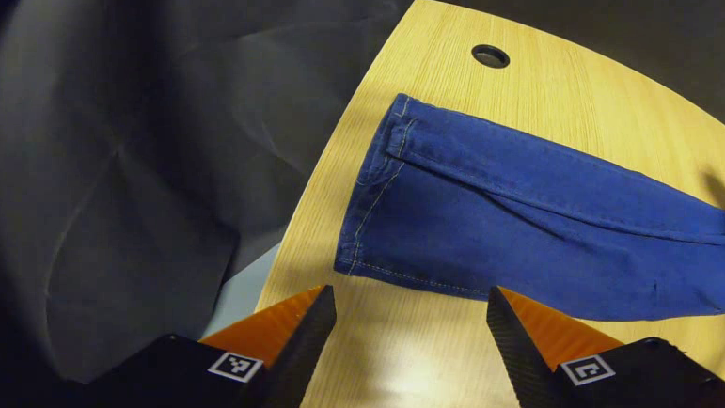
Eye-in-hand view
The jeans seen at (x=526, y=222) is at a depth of 21.2cm.
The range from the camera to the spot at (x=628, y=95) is 27.8cm.
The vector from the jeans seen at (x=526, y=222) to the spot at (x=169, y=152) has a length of 51.5cm.
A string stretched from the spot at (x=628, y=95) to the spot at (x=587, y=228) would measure 28.7cm.
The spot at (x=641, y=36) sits 23.6cm from the camera.
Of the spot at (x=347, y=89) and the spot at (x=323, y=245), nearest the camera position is the spot at (x=323, y=245).
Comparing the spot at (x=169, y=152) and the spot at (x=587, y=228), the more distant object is the spot at (x=169, y=152).
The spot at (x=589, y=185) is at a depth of 21.0cm.
